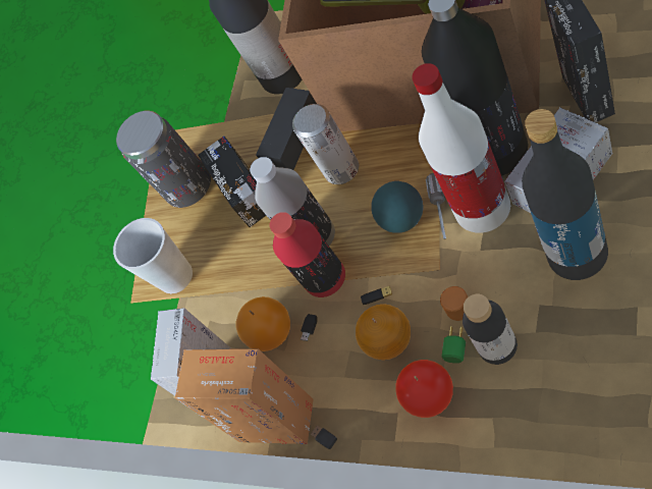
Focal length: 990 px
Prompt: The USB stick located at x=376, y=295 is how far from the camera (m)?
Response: That's 1.30 metres.

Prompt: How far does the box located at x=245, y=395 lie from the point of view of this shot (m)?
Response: The camera is 1.10 metres from the box located at x=245, y=395.

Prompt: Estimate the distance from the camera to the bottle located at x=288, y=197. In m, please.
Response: Somewhere near 1.26 metres.

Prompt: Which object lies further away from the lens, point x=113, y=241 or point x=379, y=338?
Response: Point x=113, y=241 lies farther out.

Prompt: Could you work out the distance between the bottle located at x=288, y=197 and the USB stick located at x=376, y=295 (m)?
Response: 0.18 metres

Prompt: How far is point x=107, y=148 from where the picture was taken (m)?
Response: Depth: 2.68 metres.

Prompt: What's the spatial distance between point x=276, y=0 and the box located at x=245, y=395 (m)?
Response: That's roughly 1.82 metres.

